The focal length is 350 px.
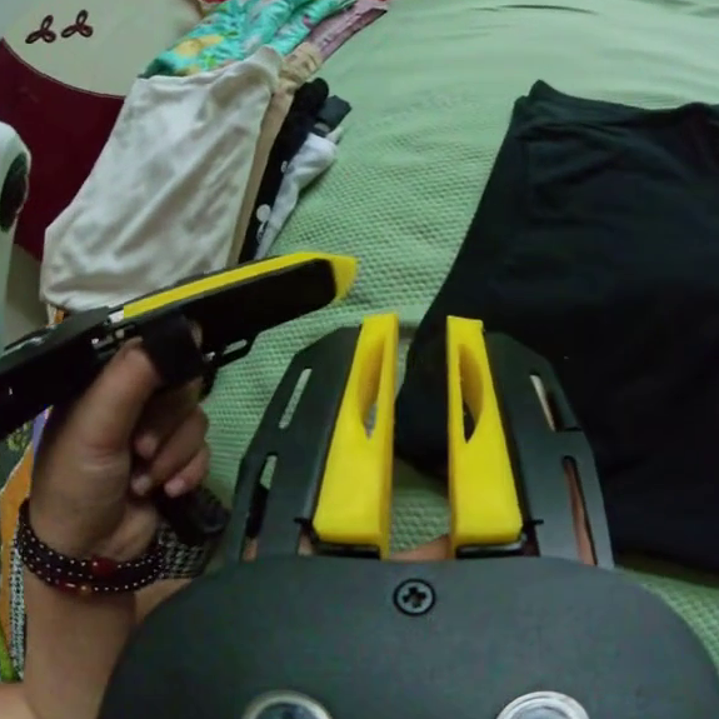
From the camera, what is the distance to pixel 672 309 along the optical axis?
0.170 meters

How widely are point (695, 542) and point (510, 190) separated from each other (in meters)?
0.302

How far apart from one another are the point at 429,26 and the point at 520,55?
0.290m

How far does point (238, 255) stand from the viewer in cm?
33.8

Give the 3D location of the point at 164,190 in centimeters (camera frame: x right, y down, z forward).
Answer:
(-20.3, -16.2, 30.5)

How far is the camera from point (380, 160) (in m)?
0.345

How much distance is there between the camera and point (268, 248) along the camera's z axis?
373 millimetres

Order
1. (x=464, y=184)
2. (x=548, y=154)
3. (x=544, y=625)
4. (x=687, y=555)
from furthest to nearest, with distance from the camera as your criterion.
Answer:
(x=464, y=184)
(x=548, y=154)
(x=687, y=555)
(x=544, y=625)

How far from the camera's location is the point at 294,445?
0.263 feet

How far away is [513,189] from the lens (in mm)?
260

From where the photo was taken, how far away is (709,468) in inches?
5.52

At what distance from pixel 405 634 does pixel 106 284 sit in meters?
0.423

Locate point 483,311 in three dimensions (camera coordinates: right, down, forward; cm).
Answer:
(8.7, -3.4, 23.6)

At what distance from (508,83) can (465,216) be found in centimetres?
23.0

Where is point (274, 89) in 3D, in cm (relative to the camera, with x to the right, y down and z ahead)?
(-9.4, -25.7, 27.9)

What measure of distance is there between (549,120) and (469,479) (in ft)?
1.127

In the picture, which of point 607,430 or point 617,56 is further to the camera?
point 617,56

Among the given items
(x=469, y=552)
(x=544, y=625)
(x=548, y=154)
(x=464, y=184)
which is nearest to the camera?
(x=544, y=625)

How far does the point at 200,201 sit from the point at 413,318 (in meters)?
0.229

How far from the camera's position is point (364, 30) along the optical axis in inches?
23.74

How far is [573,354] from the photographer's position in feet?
0.666

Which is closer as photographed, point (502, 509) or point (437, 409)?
point (502, 509)

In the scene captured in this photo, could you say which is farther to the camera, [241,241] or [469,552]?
[241,241]
